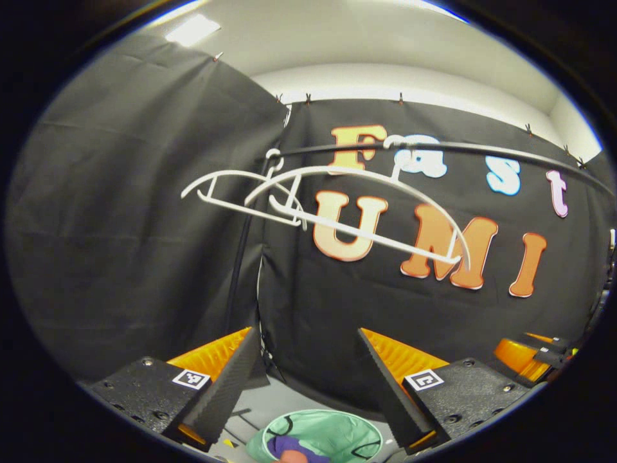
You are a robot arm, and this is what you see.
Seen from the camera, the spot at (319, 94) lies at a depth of 108.4 centimeters.
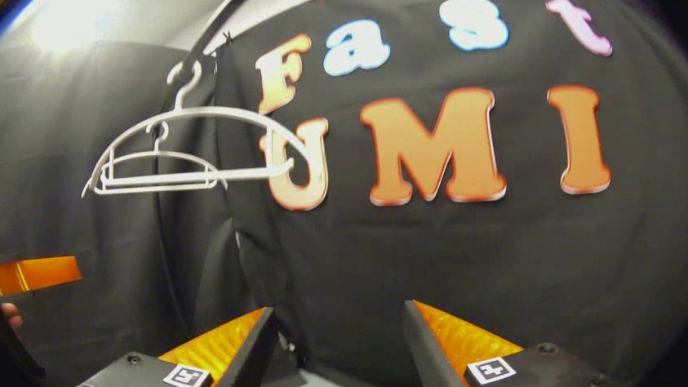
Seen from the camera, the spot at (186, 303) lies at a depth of 74.9 centimeters.
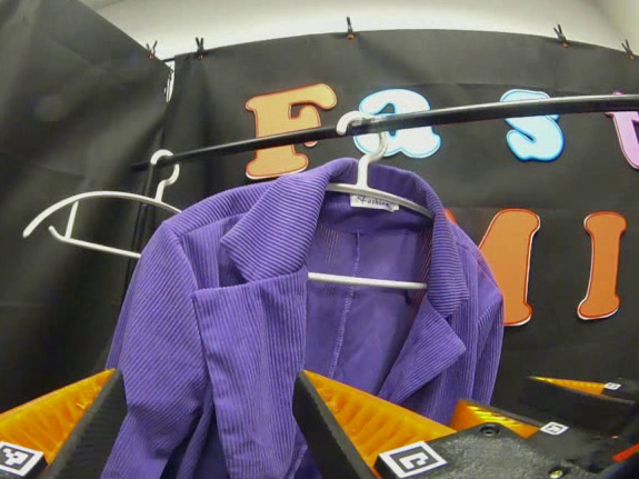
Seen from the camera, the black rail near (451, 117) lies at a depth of 32.6 centimeters.
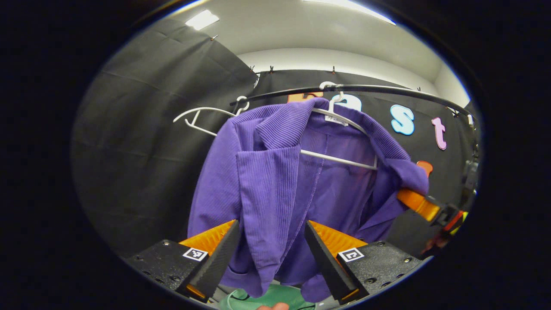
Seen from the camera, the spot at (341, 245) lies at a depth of 8.2 centimeters.
